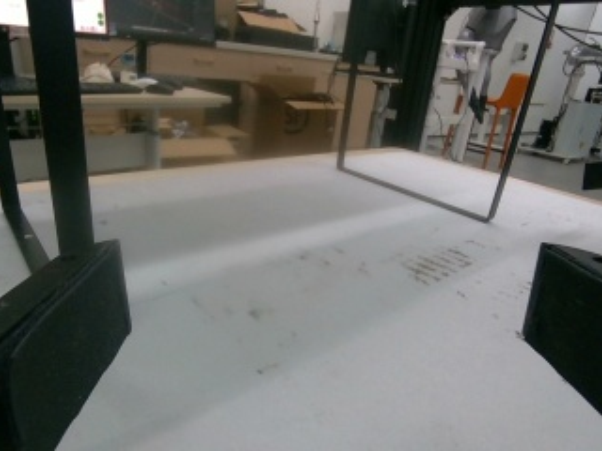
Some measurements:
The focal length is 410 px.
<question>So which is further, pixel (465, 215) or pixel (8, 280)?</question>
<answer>pixel (465, 215)</answer>
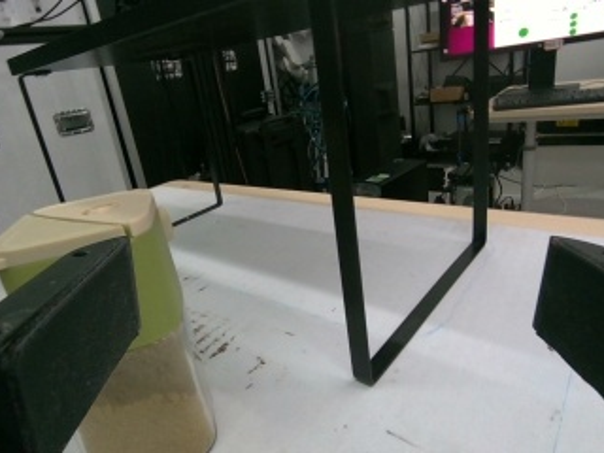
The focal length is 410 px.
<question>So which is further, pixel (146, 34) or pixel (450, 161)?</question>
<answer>pixel (450, 161)</answer>
